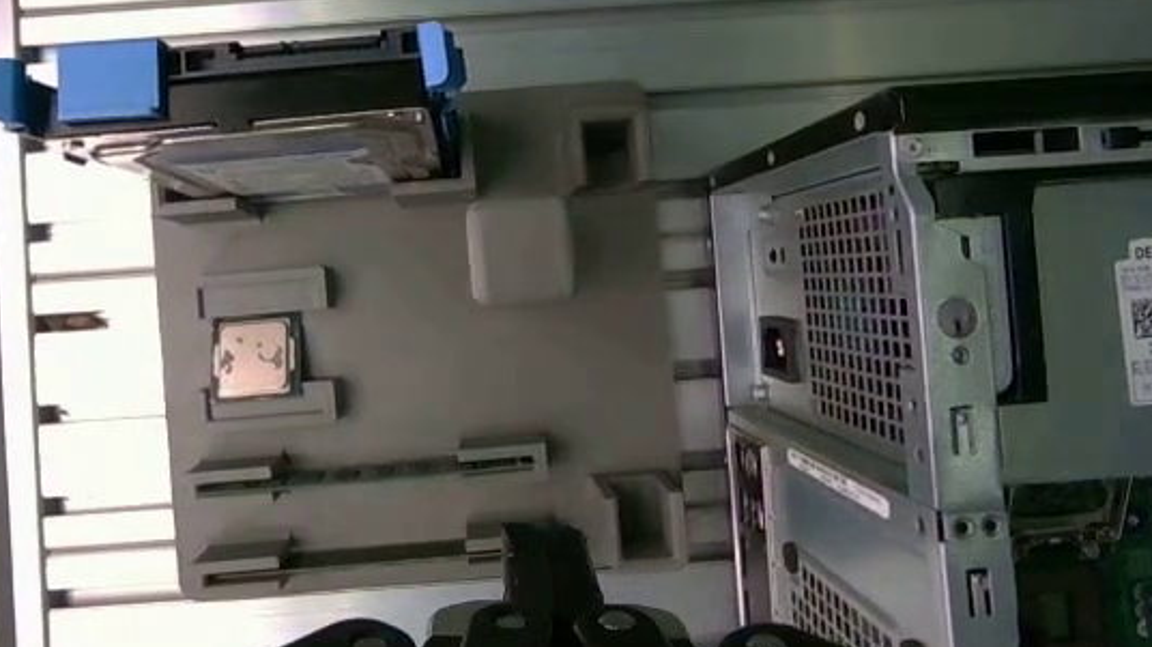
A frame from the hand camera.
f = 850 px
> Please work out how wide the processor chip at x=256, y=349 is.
Something like 34 millimeters.
